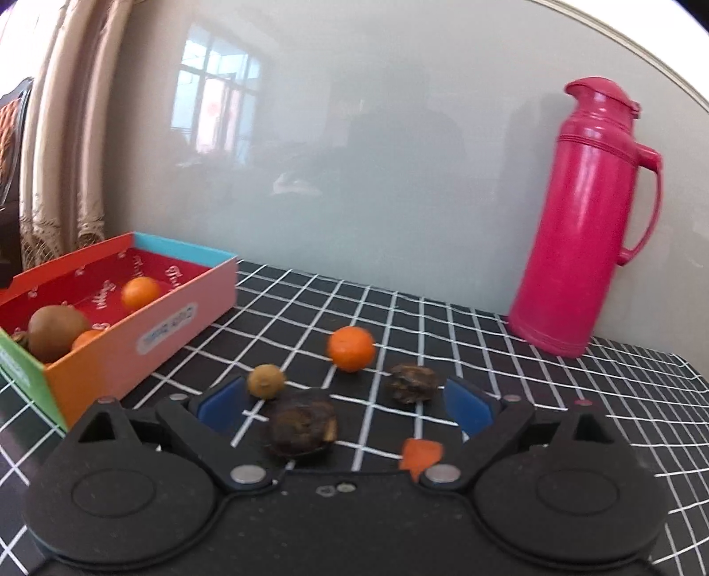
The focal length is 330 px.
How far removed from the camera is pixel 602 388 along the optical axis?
306 mm

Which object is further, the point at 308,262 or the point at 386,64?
the point at 308,262

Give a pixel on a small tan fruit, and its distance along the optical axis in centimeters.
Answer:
[266,381], 22.4 centimeters

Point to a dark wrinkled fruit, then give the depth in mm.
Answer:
(301, 426), 186 mm

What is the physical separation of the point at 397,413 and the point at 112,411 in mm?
211

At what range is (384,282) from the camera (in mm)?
513

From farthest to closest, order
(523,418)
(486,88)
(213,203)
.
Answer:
(213,203)
(486,88)
(523,418)

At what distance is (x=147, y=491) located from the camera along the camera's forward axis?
0.146 ft

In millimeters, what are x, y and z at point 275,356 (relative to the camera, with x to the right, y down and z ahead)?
(-63, 49, 286)

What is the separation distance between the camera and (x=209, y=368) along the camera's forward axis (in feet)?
0.82

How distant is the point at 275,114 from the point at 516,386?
1.634 ft

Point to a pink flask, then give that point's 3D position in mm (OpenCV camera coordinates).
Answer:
(585, 222), at (295, -98, 322)

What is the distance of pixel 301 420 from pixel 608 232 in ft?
1.33

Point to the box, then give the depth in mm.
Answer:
[133,355], 197 mm

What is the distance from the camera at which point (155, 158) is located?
1.663ft

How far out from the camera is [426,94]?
401mm

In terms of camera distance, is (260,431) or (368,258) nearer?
(260,431)

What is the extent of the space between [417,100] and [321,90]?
145 millimetres

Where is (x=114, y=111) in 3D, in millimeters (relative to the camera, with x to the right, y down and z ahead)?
(-491, -402, 479)

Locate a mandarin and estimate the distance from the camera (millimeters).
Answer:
(351, 348), 268 millimeters

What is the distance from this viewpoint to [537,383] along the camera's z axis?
0.30 m

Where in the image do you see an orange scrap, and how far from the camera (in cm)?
(420, 453), 17.4 cm

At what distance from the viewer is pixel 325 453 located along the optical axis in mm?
197
